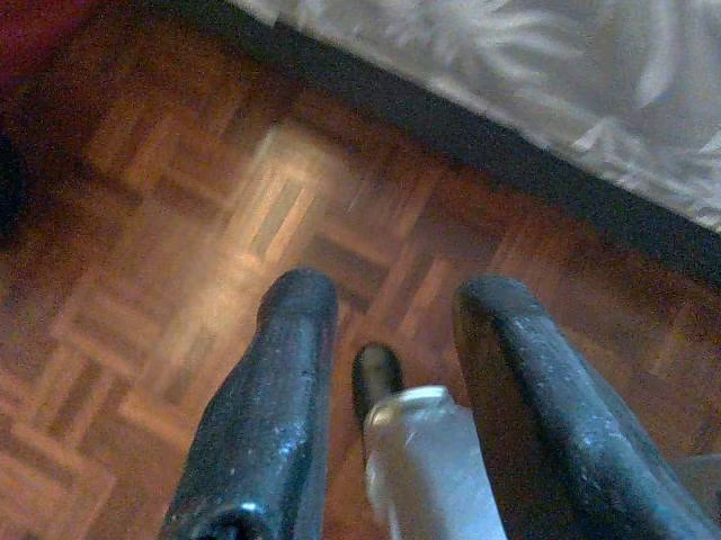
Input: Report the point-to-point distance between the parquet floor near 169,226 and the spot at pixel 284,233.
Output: About 0.177 m.
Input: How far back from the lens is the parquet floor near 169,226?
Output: About 0.693 m.
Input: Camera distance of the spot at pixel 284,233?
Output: About 0.689 m.
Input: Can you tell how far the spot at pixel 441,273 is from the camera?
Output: About 0.688 m.
